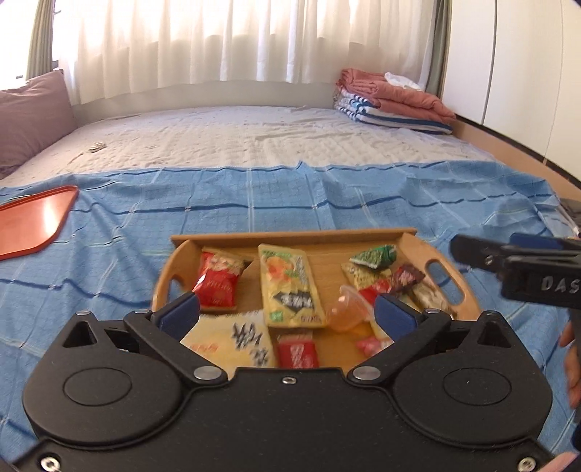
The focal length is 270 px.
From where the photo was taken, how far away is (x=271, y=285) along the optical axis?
11.69 inches

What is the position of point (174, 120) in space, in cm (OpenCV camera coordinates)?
(-51.5, -48.5, 106.2)

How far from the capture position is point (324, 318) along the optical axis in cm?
27.5

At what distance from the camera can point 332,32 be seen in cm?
120.3

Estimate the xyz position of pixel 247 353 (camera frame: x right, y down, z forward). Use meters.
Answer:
(-0.036, 0.106, 0.212)

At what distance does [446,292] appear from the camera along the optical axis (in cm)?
31.5

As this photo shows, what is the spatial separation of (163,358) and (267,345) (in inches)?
6.88

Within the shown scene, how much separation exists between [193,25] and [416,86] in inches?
48.28

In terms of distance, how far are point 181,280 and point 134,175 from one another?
415 mm

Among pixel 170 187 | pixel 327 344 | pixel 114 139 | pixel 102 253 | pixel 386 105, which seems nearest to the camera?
pixel 327 344

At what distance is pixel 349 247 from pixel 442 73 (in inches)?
61.30

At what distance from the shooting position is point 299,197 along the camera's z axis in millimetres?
489

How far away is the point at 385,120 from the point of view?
3.701ft

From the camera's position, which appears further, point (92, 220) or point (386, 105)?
point (386, 105)

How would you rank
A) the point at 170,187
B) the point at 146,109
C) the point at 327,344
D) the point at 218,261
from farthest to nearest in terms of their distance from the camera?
the point at 146,109
the point at 170,187
the point at 218,261
the point at 327,344

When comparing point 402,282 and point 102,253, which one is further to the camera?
point 102,253

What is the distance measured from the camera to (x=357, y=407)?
4.8cm

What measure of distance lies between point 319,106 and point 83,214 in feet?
4.49

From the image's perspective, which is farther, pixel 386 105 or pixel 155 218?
pixel 386 105

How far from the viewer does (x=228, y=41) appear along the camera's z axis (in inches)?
43.80

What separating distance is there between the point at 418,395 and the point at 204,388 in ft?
0.16

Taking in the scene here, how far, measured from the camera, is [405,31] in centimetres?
122.3

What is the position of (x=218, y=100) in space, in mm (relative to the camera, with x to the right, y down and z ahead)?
(-387, -692, 1302)
